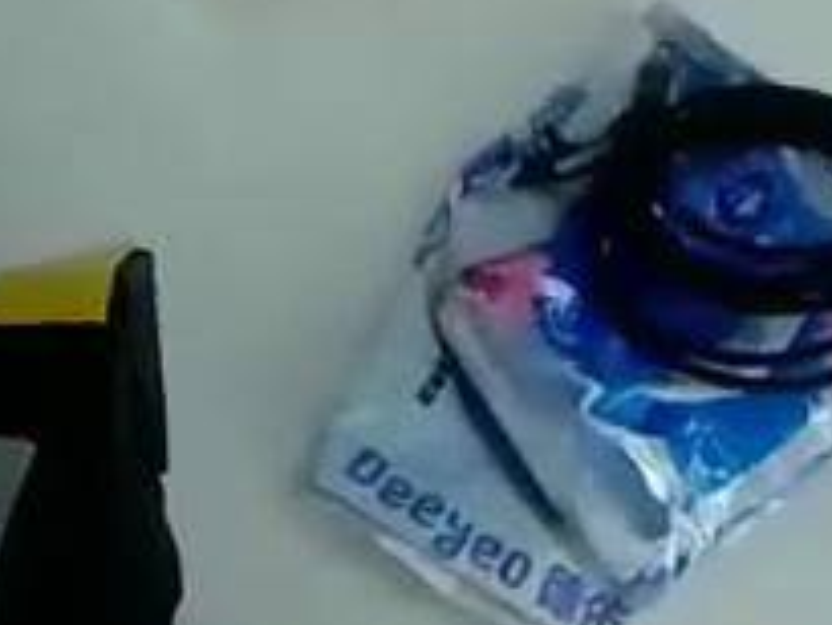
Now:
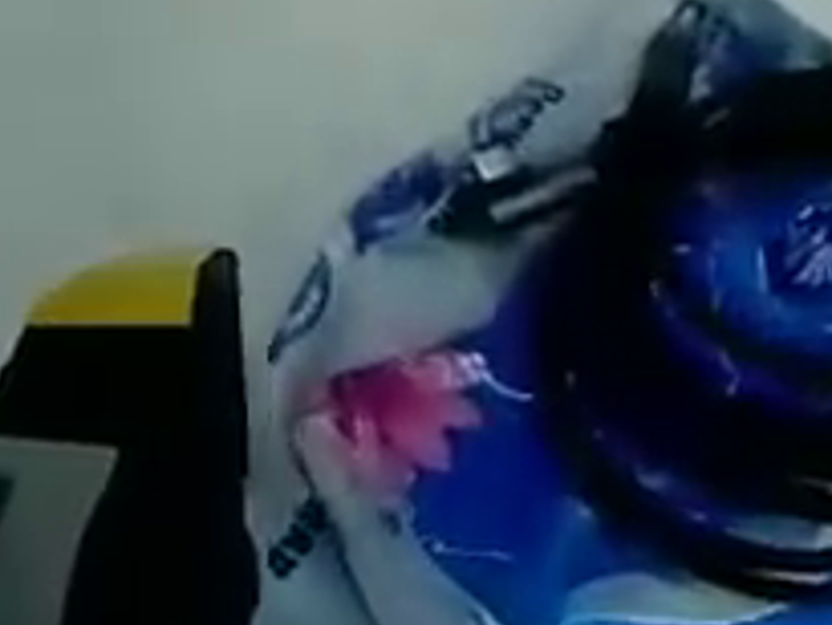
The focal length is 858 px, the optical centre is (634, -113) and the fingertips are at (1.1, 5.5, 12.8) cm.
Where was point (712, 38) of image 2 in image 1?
[680, 66]
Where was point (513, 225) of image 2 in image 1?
[564, 178]
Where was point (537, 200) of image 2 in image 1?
[578, 163]
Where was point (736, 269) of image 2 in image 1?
[697, 204]
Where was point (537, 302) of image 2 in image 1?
[581, 224]
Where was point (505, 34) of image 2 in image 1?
[543, 59]
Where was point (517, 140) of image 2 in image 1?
[561, 126]
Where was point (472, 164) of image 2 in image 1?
[535, 141]
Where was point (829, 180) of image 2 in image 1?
[753, 153]
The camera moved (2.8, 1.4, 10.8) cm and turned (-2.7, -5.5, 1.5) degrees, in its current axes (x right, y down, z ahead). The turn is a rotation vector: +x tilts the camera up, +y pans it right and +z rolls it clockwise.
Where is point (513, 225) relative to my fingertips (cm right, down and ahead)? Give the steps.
Match in image 1: (564, 178)
Lens distortion: noticeable, but triangulation still works here
With the camera's turn undone = (564, 178) rotated by (2.7, 5.5, -1.5) degrees = (654, 133)
Disparity in x = 654 - 513 = 141 px
Pixels from centre = 654 - 634 = 20 px
Depth = (focal length × move right - pixels from centre × move ahead) / disparity = (858 × 2.8 - 20 × 10.8) / 141 = (2402.4 - 216) / 141 = 2186.4 / 141 = 15.5 cm
Right of the camera ≈ -2.3 cm
Down from the camera ≈ 6.5 cm
From the fingertips = (right, down, depth) - fingertips = (-2.3, 6.5, 15.5) - (1.1, 5.5, 12.8) = (-3.4, 1.0, 2.7) cm
Between the fingers? no
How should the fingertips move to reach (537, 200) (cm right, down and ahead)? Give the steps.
Match in image 1: (578, 163)
Lens distortion: noticeable, but triangulation still works here
With the camera's turn undone = (578, 163) rotated by (2.7, 5.5, -1.5) degrees = (667, 119)
Disparity in x = 667 - 537 = 130 px
Pixels from centre = 667 - 634 = 33 px
Depth = (focal length × move right - pixels from centre × move ahead) / disparity = (858 × 2.8 - 33 × 10.8) / 130 = (2402.4 - 356.4) / 130 = 2046 / 130 = 15.7 cm
Right of the camera ≈ -1.9 cm
Down from the camera ≈ 6.0 cm
From the fingertips = (right, down, depth) - fingertips = (-1.9, 6.0, 15.7) - (1.1, 5.5, 12.8) = (-3.0, 0.5, 2.9) cm
Between the fingers? no
